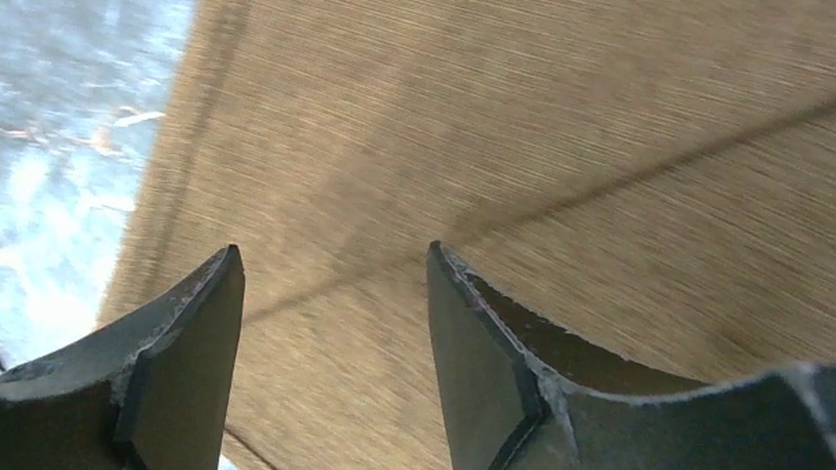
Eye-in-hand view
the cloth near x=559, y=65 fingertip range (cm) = 7.8
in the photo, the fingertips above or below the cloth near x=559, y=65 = below
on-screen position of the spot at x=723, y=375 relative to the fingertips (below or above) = below
